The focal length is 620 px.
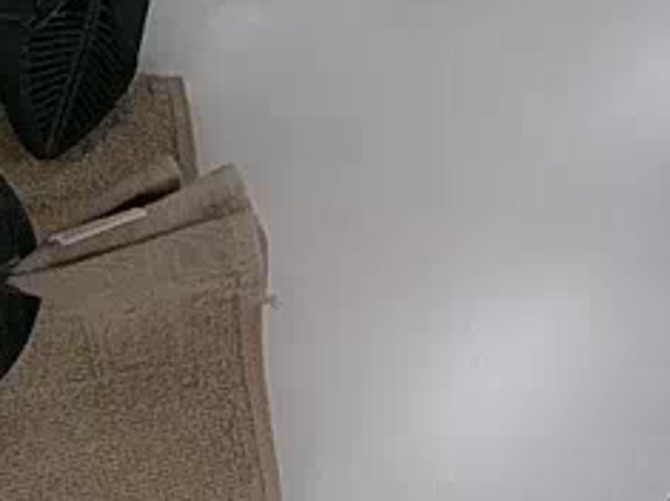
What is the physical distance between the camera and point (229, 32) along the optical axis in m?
0.325

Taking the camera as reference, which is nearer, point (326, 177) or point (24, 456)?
point (24, 456)

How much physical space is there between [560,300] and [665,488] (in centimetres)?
15.2

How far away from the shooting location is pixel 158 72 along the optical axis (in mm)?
300

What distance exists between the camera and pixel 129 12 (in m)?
0.244

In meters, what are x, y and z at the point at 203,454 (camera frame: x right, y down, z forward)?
(-0.057, 0.089, 0.262)

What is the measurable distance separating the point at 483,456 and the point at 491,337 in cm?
7.0

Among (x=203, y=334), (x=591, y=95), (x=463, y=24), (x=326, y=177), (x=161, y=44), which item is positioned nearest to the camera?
(x=203, y=334)

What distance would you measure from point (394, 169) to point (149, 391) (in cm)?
19.3

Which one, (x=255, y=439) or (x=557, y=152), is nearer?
(x=255, y=439)

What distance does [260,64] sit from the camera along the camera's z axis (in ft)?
1.089

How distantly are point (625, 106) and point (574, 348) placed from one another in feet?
0.629

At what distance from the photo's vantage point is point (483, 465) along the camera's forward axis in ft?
1.205

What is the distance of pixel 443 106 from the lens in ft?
1.298

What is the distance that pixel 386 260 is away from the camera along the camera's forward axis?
354 millimetres

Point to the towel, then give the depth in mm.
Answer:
(44,459), 229 mm

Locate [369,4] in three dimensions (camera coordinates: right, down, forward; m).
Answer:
(0.019, -0.146, 0.379)

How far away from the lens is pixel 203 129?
0.308m
